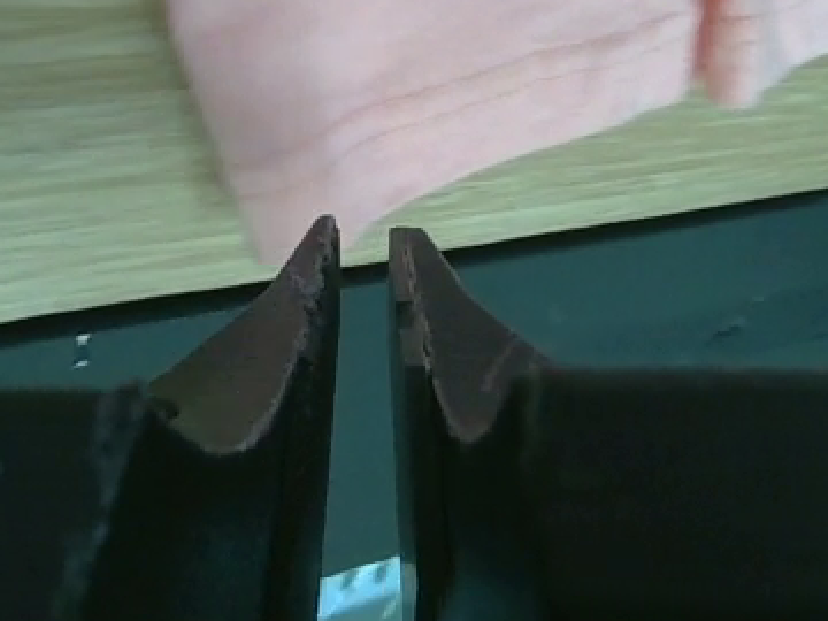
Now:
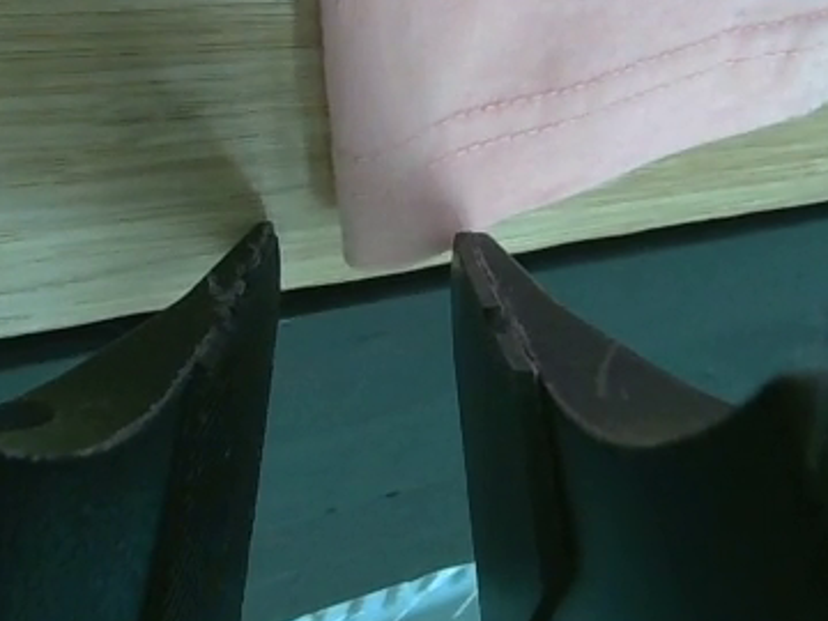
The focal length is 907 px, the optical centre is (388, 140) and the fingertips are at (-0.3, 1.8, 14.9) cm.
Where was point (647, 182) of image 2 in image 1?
[492, 197]
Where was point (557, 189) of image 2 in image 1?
[399, 195]
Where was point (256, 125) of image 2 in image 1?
[135, 152]
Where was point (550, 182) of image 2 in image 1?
[392, 188]
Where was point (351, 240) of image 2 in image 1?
[254, 243]
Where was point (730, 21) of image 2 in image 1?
[531, 46]
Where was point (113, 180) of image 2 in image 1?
[18, 199]
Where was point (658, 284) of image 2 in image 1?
[523, 289]
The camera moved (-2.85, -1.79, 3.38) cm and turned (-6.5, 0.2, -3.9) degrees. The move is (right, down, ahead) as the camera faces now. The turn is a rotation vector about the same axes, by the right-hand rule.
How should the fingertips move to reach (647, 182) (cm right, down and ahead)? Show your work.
Same point in image 1: (492, 197)
Lens distortion: small
Corrected for the turn = (492, 197) rotated by (6.5, -0.2, 3.9) degrees = (488, 101)
Shift in x = 488 - 647 = -159 px
Pixels from centre = 488 - 388 = 100 px
Depth = (focal length * move right - pixels from centre * move ahead) / shift = (907 * (-2.85) - 100 * 3.38) / (-159) = (-2584.95 - 338) / (-159) = -2922.95 / (-159) = 18.4 cm
Right of the camera = (x - centre x) * depth / focal length = (647 - 388) * 18.4 / 907 = 5.3 cm
Down from the camera = (y - centre y) * depth / focal length = (182 - 140) * 18.4 / 907 = 0.9 cm
Offset = (right, down, depth) - fingertips = (5.3, 0.9, 18.4) - (-0.3, 1.8, 14.9) = (5.6, -0.9, 3.5) cm
Would closing now pinch that exact spot? no
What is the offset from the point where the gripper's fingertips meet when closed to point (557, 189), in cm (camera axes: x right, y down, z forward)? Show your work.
Same point in image 1: (399, 195)
Lens distortion: small
Corrected for the turn = (399, 195) rotated by (6.5, -0.2, 3.9) degrees = (396, 93)
Shift in x = 396 - 557 = -161 px
Pixels from centre = 396 - 388 = 8 px
Depth = (focal length * move right - pixels from centre * move ahead) / shift = (907 * (-2.85) - 8 * 3.38) / (-161) = (-2584.95 - 27.04) / (-161) = -2611.99 / (-161) = 16.2 cm
Right of the camera = (x - centre x) * depth / focal length = (557 - 388) * 16.2 / 907 = 3.0 cm
Down from the camera = (y - centre y) * depth / focal length = (189 - 140) * 16.2 / 907 = 0.9 cm
Offset = (right, down, depth) - fingertips = (3.0, 0.9, 16.2) - (-0.3, 1.8, 14.9) = (3.3, -0.9, 1.3) cm
Would closing now pinch that exact spot? no
